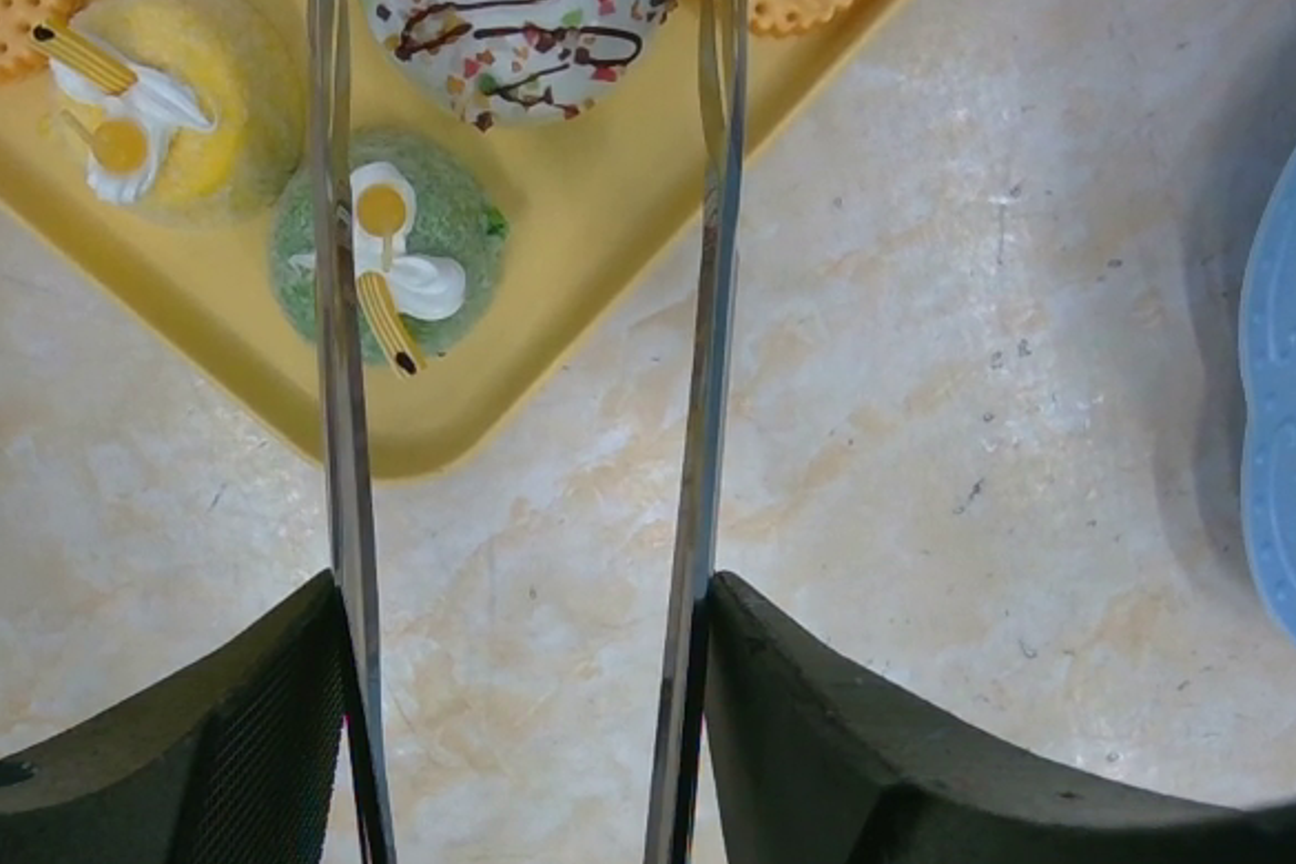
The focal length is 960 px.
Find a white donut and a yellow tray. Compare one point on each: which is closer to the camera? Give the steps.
White donut: at (512, 52), depth ≈ 19.1 cm
Yellow tray: at (597, 178), depth ≈ 22.9 cm
Compare the depths: 19.1 < 22.9
Closer to the camera: white donut
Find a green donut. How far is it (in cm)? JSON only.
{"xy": [459, 229], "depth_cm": 21.0}
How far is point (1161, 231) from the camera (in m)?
0.23
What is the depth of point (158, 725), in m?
0.09
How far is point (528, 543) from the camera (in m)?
0.26
